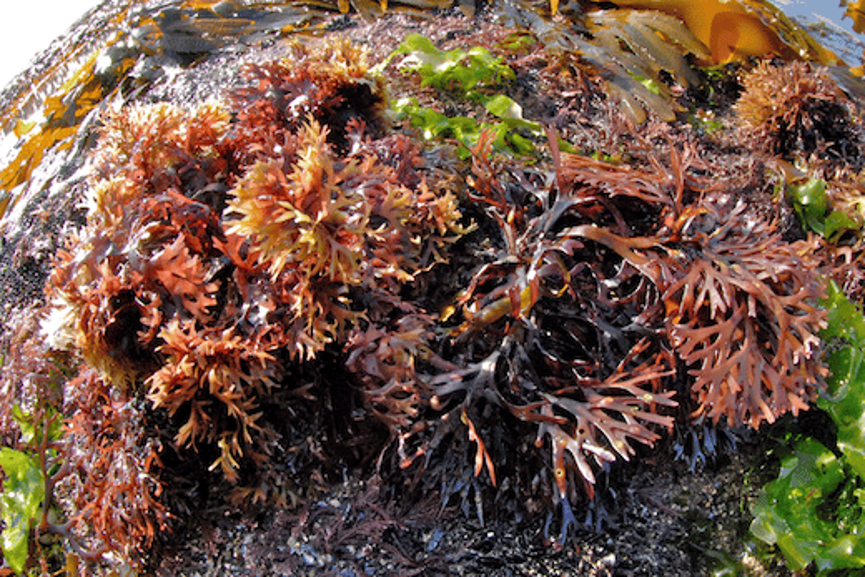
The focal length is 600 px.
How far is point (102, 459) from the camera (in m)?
0.257
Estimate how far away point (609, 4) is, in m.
0.409
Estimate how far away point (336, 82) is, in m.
0.287
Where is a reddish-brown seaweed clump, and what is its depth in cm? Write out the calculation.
Position in the image: (797, 112)
Opposite edges: (742, 85), (859, 143)
Size in pixels = √((859 − 742)² + (143 − 85)²) = 131 px
Real size ≈ 7.5 cm
Distance from the camera = focal length × real size ÷ size in pixels = 600 × 7.5 ÷ 131 = 34.4 cm
